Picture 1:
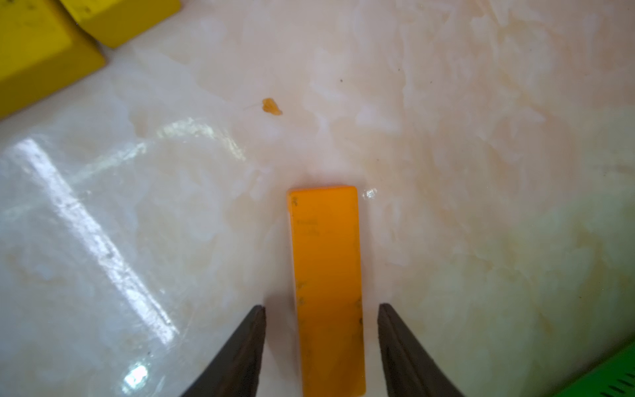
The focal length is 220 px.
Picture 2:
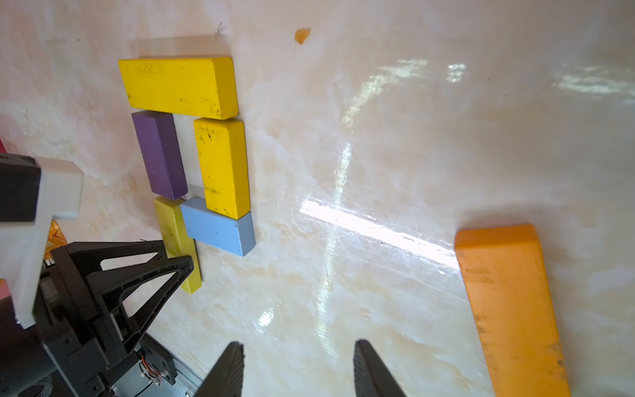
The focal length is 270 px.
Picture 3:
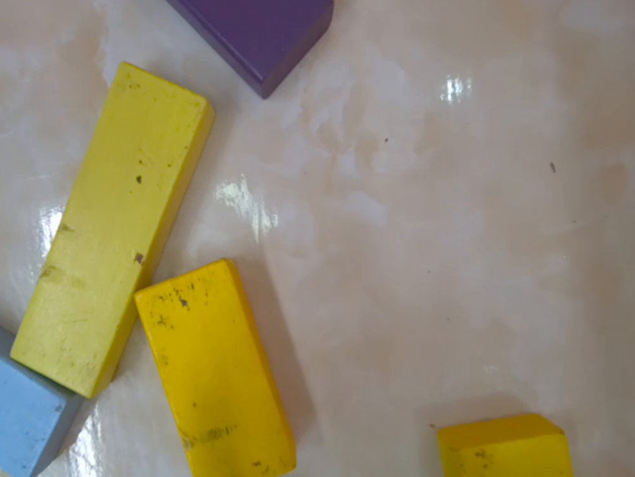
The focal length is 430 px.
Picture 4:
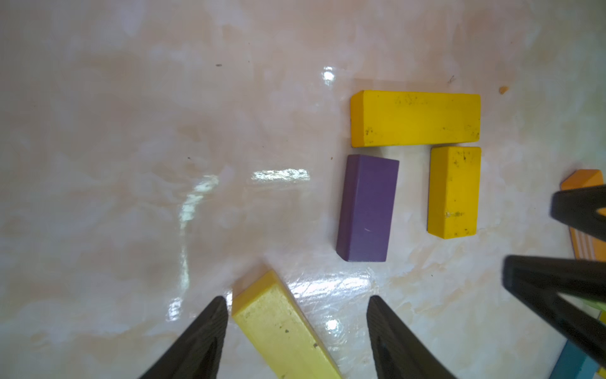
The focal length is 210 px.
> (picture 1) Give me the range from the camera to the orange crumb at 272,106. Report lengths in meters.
0.096
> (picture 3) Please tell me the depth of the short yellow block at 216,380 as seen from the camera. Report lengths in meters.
0.120
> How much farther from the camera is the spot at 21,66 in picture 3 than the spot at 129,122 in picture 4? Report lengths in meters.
0.030
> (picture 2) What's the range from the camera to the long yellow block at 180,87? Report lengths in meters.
0.156
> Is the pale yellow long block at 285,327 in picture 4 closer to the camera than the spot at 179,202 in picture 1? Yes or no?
no
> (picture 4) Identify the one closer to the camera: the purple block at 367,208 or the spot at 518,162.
purple block at 367,208
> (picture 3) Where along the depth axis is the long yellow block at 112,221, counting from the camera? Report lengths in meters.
0.121
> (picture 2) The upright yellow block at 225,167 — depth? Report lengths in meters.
0.166
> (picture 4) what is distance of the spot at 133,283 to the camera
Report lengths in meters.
0.109
